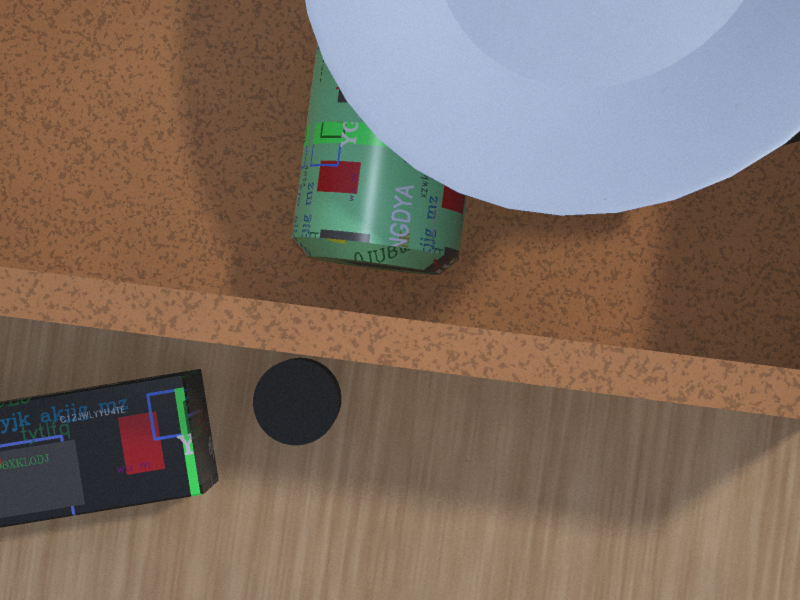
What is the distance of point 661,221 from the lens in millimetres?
419

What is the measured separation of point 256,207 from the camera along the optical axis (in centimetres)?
41.9

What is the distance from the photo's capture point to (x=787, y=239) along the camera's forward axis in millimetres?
419

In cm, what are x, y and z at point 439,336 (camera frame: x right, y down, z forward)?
(1.1, 1.0, 30.1)

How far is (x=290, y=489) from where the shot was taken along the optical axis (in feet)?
1.38

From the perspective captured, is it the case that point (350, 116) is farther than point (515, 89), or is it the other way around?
point (350, 116)

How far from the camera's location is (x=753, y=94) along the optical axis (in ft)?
0.97

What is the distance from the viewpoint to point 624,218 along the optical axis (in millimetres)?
419

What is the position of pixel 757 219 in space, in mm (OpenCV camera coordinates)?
(141, -32, 419)

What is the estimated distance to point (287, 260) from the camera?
1.372ft

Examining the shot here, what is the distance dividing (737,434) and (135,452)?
23.2cm

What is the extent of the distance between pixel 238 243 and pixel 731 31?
20.2 centimetres

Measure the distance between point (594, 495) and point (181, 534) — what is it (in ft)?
0.54

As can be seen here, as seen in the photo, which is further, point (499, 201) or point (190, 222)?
point (190, 222)

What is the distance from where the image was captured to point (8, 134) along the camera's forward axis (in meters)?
0.42

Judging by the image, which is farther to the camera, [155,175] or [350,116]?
[155,175]

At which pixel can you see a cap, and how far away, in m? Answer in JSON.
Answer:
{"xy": [297, 401], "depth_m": 0.401}

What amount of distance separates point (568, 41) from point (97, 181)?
197 millimetres
